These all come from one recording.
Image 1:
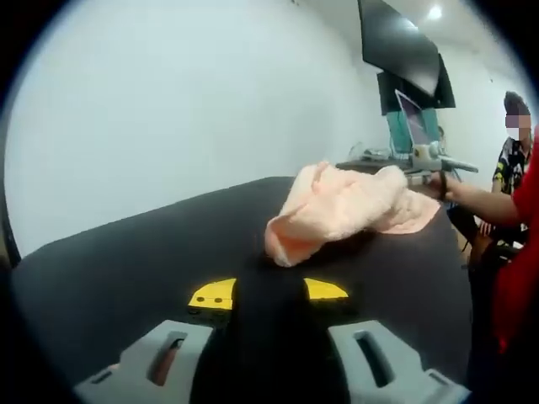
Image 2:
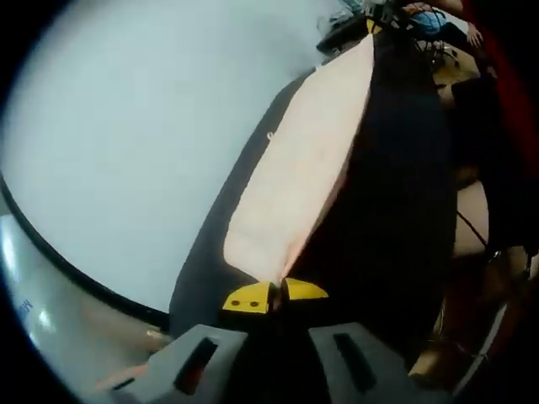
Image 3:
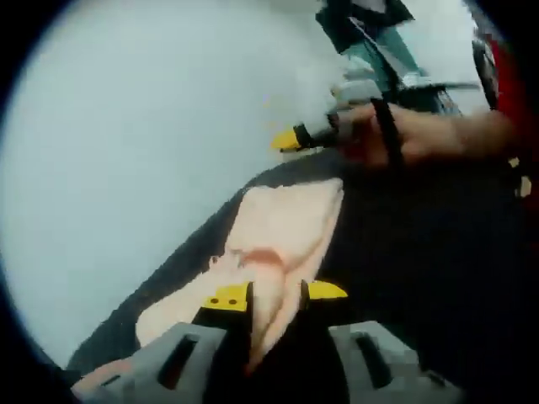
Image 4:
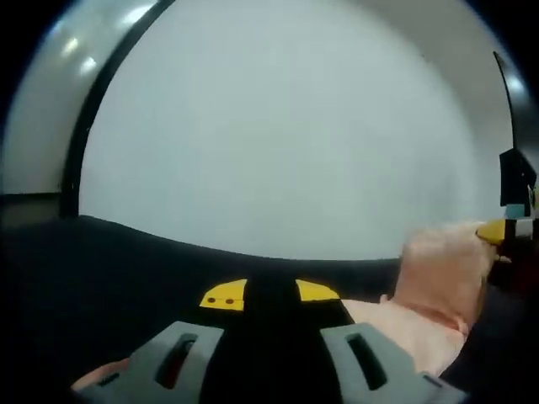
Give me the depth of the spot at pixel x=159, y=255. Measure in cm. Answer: The spot at pixel x=159, y=255 lies at roughly 28.8 cm from the camera.
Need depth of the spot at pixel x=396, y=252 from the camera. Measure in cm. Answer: Looking through the camera, the spot at pixel x=396, y=252 is about 58.9 cm away.
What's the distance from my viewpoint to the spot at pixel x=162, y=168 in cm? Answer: The spot at pixel x=162, y=168 appears at a camera distance of 38.0 cm.
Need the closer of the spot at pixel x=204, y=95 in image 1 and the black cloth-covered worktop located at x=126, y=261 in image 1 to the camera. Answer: From the camera's viewpoint, the closer of the spot at pixel x=204, y=95 in image 1 and the black cloth-covered worktop located at x=126, y=261 in image 1 is the black cloth-covered worktop located at x=126, y=261 in image 1.
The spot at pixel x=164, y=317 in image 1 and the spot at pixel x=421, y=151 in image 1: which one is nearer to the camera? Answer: Of the spot at pixel x=164, y=317 in image 1 and the spot at pixel x=421, y=151 in image 1, nearest the camera position is the spot at pixel x=164, y=317 in image 1.
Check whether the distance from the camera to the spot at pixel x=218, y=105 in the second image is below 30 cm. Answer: no
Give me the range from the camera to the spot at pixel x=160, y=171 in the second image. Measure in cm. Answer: Judging by eye, the spot at pixel x=160, y=171 in the second image is 56.0 cm from the camera.
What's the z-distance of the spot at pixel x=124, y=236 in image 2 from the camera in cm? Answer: The depth of the spot at pixel x=124, y=236 in image 2 is 48.7 cm.
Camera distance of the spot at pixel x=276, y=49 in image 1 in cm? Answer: In camera coordinates, the spot at pixel x=276, y=49 in image 1 has a depth of 68.9 cm.
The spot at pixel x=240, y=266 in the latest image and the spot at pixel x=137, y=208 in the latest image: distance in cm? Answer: The real-world distance between the spot at pixel x=240, y=266 in the latest image and the spot at pixel x=137, y=208 in the latest image is approximately 30.8 cm.
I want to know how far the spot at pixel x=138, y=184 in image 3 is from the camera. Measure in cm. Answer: The camera depth at the spot at pixel x=138, y=184 in image 3 is 39.4 cm.
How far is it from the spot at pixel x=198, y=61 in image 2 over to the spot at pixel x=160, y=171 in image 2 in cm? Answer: In the real scene, the spot at pixel x=198, y=61 in image 2 and the spot at pixel x=160, y=171 in image 2 are separated by 53.0 cm, point to point.
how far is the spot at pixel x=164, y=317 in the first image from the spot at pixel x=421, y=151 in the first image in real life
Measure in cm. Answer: The spot at pixel x=421, y=151 in the first image and the spot at pixel x=164, y=317 in the first image are 53.1 cm apart.
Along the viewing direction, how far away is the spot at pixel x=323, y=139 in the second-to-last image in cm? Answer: The estimated depth of the spot at pixel x=323, y=139 in the second-to-last image from the camera is 23.2 cm.
